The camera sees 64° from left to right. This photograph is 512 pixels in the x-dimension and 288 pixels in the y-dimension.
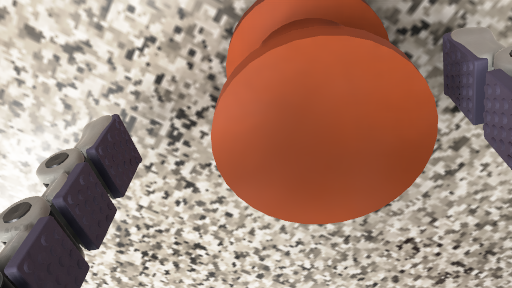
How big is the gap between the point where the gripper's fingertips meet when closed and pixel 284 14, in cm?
3.3

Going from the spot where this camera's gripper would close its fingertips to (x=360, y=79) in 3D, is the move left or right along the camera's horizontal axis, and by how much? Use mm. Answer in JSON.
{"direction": "right", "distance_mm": 21}

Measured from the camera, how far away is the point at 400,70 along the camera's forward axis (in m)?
0.110

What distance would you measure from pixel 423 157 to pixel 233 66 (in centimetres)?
8.1

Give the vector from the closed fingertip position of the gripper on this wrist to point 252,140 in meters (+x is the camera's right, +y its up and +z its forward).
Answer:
(-0.009, -0.014, -0.025)

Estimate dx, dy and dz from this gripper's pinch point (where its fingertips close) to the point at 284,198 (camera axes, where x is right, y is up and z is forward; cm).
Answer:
(0.2, -3.3, -1.2)

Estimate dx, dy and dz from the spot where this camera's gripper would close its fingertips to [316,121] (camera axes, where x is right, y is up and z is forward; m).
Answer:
(0.010, -0.009, -0.029)

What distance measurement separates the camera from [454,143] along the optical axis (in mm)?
196

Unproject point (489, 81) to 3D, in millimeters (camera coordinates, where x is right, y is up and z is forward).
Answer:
(61, 16, 107)

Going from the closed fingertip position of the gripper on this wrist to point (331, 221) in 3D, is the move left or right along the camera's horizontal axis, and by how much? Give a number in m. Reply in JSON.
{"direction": "right", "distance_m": 0.019}

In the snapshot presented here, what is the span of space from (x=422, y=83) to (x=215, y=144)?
62mm

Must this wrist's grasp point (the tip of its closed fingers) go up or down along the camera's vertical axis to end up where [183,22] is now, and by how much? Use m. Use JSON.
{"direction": "up", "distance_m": 0.035}

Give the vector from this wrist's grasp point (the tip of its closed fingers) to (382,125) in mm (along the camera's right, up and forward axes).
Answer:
(30, -10, -29)

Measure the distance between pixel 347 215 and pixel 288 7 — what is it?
0.258 ft

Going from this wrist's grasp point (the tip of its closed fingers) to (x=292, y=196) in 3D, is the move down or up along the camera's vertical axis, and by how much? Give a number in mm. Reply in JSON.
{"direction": "down", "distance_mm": 33}

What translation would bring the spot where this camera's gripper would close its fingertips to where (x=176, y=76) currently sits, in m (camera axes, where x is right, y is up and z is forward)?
(-0.043, 0.015, 0.031)

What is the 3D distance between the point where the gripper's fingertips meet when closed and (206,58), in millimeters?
45

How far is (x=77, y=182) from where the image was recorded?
12.1 cm

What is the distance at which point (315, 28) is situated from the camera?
11.0 cm

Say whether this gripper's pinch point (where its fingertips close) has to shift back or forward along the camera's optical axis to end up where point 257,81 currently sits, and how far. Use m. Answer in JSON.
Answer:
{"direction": "back", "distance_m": 0.036}
